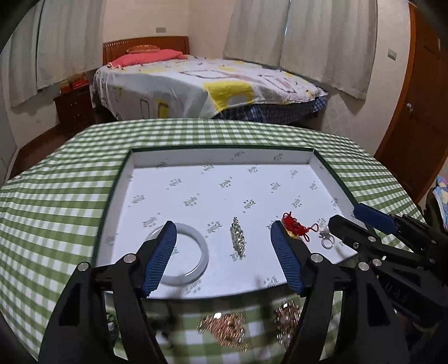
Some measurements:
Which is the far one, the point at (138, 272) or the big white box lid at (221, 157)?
The big white box lid at (221, 157)

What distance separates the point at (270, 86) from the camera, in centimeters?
Approx. 74 cm

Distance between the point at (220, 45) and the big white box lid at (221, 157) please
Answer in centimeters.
Approx. 234 cm

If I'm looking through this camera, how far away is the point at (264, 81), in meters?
Approx. 0.78 m

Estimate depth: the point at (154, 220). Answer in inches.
Approx. 8 in

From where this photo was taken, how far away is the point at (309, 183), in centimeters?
Approx. 27 cm

